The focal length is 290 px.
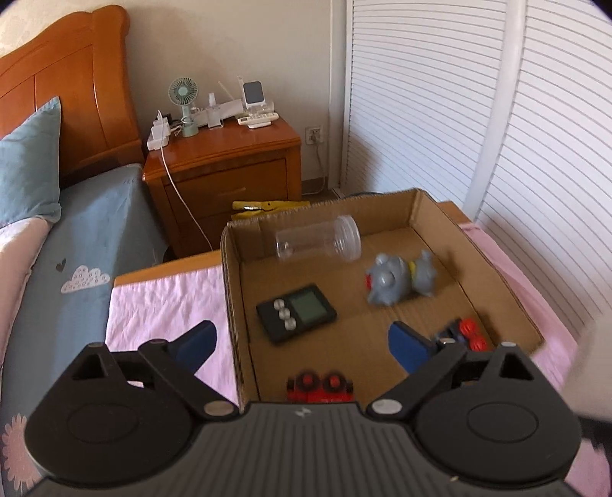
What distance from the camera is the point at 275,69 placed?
3.132 feet

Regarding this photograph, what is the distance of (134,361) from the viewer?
79 mm

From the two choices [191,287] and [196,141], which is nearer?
[191,287]

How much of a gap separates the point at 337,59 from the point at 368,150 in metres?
0.42

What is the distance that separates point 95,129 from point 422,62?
3.361 ft

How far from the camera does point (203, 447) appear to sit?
1.78 inches

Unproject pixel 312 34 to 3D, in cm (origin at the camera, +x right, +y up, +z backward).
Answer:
(3.5, 89.1, -88.7)

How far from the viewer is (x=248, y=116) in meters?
0.90

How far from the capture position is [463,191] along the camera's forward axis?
0.66m

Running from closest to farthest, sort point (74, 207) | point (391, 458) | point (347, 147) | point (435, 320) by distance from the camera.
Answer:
point (391, 458) → point (435, 320) → point (74, 207) → point (347, 147)

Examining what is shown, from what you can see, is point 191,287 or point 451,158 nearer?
point 191,287

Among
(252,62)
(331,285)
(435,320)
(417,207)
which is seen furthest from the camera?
(252,62)

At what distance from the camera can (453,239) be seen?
0.969 ft

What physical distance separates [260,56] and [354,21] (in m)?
0.40

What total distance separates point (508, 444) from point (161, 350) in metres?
0.10

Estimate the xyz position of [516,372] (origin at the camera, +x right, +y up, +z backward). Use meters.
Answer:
(0.071, -0.039, -0.070)

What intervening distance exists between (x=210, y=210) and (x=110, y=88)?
0.55 meters

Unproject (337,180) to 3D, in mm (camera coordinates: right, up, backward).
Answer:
(172, 387, -1410)

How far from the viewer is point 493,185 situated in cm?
52.5

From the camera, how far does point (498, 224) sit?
53.8cm

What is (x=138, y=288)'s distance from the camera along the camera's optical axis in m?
0.33

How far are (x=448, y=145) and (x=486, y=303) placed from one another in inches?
22.58

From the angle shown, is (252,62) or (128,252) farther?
(252,62)
